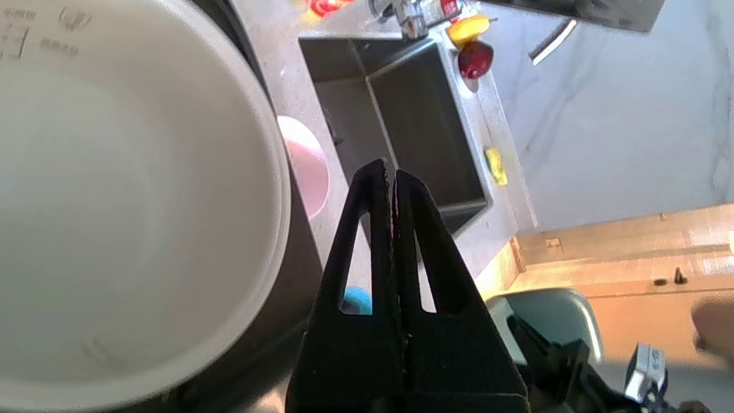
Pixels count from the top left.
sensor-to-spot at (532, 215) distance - 115.7 cm.
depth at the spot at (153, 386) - 21.5 cm.
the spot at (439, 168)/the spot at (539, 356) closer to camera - The spot at (539, 356).
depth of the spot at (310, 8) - 69.5 cm.
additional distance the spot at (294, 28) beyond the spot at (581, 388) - 16.9 cm.
